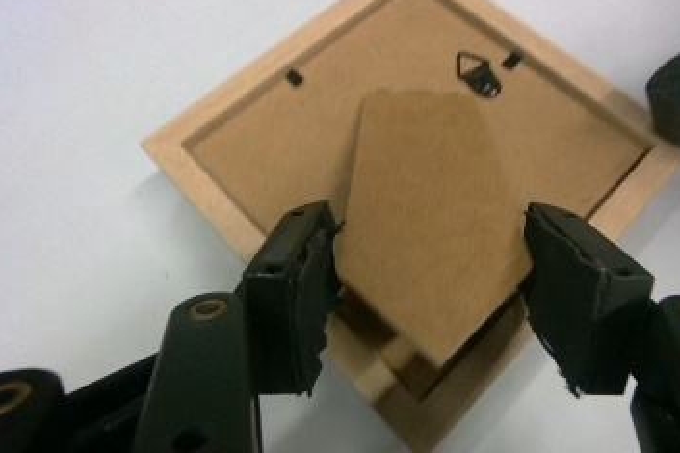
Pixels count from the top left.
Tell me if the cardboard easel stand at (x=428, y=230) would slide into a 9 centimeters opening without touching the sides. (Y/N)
Y

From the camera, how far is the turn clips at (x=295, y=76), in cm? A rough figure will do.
The turn clips at (x=295, y=76) sits about 14 centimeters away.

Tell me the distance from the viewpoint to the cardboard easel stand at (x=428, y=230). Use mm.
I'd say 92 millimeters.

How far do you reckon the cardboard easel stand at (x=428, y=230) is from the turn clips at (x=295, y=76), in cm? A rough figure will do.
Around 8 centimeters.

